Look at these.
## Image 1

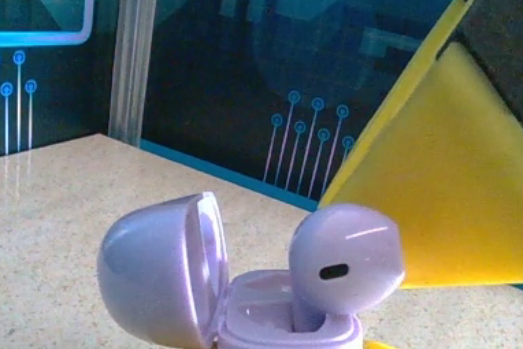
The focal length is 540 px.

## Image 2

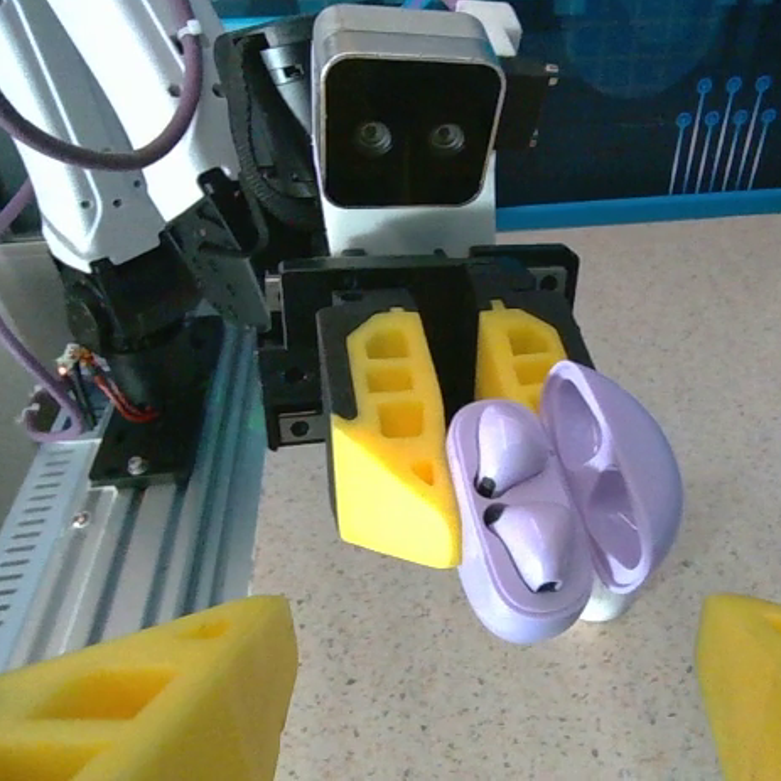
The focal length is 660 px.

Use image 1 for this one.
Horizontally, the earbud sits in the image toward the right.
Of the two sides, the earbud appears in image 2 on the right.
